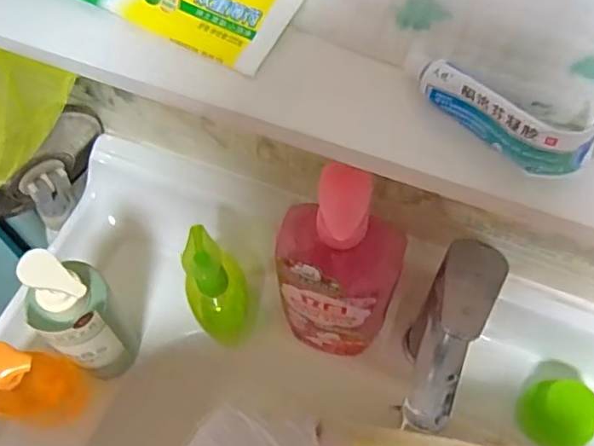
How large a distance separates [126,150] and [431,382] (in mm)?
392

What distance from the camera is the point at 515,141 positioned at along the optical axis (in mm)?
275

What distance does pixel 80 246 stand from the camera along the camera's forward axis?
2.123 feet

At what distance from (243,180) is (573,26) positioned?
1.194 ft

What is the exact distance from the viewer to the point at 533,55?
0.961 feet

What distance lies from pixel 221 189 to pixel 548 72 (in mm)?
383

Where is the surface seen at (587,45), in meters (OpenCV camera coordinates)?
(0.130, -0.081, 0.288)

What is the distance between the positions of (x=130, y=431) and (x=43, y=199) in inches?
10.03

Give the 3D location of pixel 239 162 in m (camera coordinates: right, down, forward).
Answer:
(-0.058, -0.060, 0.589)

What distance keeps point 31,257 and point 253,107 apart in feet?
0.680

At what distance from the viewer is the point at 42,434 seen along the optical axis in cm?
57.4

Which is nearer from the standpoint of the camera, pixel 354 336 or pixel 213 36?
pixel 213 36

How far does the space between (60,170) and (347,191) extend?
35.9cm

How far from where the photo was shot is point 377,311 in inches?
20.99

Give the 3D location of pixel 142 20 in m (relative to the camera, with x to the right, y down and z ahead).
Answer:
(-0.087, -0.113, 0.330)

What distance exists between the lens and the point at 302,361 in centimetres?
62.6

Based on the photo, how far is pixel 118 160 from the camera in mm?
652

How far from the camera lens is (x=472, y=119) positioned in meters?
0.290

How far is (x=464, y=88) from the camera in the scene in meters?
0.283
